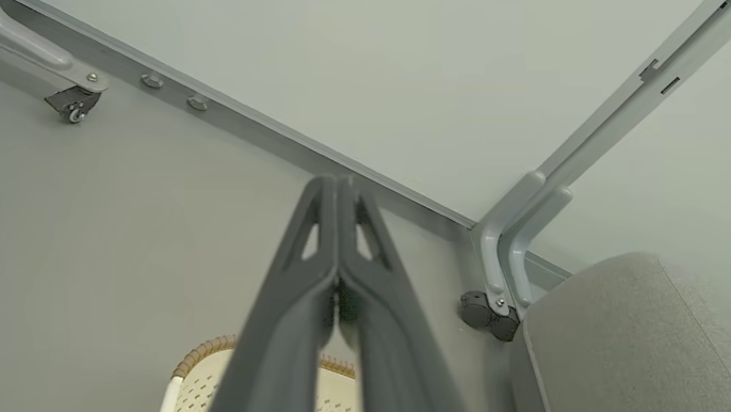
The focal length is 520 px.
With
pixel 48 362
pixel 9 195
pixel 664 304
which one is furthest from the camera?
pixel 664 304

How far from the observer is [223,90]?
0.845 metres

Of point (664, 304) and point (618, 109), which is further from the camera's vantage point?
point (618, 109)

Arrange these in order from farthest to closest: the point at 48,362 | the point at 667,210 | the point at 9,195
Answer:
the point at 667,210 → the point at 9,195 → the point at 48,362

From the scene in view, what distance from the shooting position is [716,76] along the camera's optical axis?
0.856 metres

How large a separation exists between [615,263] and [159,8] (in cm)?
75.8

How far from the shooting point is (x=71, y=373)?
0.515 m

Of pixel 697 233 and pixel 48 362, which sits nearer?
pixel 48 362

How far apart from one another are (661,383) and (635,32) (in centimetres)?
50.9

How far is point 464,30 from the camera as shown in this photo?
79.6 centimetres

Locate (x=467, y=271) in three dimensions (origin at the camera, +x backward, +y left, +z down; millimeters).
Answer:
(-1048, -196, 126)

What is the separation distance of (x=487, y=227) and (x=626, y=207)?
0.261 meters

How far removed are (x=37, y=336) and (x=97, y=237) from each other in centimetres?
14.8

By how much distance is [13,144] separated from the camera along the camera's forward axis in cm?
64.2

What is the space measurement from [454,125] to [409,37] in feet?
0.587

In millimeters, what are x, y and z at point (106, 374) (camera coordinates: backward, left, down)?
(-534, 270, 176)

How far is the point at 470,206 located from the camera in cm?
101.8

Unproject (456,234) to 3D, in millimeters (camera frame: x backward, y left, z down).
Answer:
(-1120, -189, 57)

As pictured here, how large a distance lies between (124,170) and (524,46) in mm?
632

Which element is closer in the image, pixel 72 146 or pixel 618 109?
pixel 72 146

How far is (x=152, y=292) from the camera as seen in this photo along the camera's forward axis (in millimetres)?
625

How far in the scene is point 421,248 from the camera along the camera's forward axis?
3.328ft

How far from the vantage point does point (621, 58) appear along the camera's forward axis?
32.86 inches
